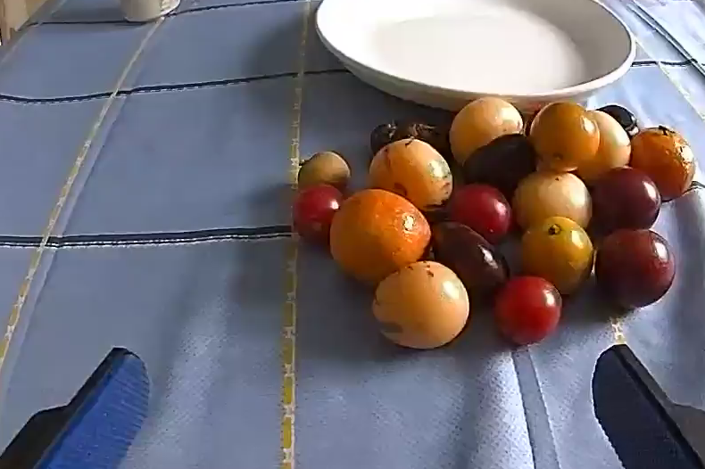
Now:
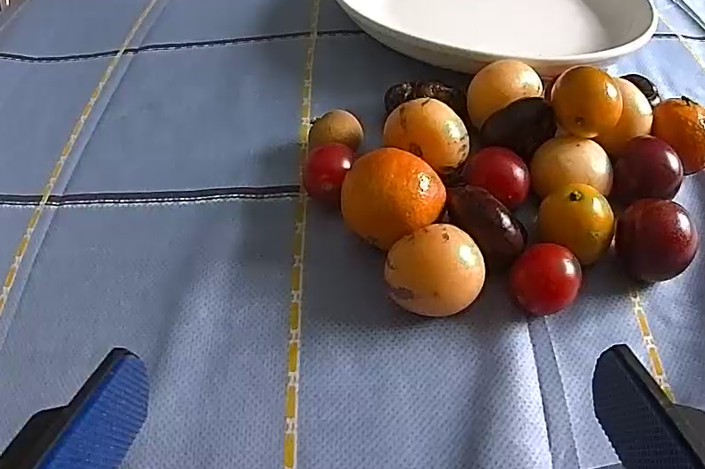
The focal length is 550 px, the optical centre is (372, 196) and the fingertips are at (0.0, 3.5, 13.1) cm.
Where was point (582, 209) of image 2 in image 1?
[561, 242]
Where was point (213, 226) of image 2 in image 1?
[208, 265]
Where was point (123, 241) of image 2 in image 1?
[122, 280]
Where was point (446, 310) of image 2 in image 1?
[433, 342]
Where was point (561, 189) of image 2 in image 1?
[541, 223]
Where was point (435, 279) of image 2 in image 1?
[421, 313]
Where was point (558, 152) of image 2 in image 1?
[538, 187]
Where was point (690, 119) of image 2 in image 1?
[667, 147]
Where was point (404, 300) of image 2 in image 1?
[392, 333]
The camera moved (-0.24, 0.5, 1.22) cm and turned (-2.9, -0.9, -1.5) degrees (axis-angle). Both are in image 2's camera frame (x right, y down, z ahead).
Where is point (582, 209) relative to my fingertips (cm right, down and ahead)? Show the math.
In image 1: (561, 242)
Lens distortion: too large to triangulate
Depth ≈ 23.1 cm
Right of the camera ≈ 9.3 cm
Down from the camera ≈ 0.6 cm
From the fingertips = (right, down, depth) - fingertips = (9.3, 0.6, 23.1) - (0.0, 3.5, 13.1) = (9.3, -2.9, 10.0) cm
Would closing now pinch that exact spot? no
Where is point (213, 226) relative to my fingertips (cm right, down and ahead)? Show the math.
In image 1: (208, 265)
Lens distortion: small
Without the rotation = (208, 265) rotated by (2.9, 0.9, 1.5) degrees = (217, 232)
Disparity in y = 232 - 226 = 6 px, too small to triangulate
Depth ≈ 27.2 cm
Right of the camera ≈ -8.1 cm
Down from the camera ≈ 1.5 cm
From the fingertips = (right, down, depth) - fingertips = (-8.1, 1.5, 27.2) - (0.0, 3.5, 13.1) = (-8.1, -2.0, 14.1) cm
Would closing now pinch that exact spot? no
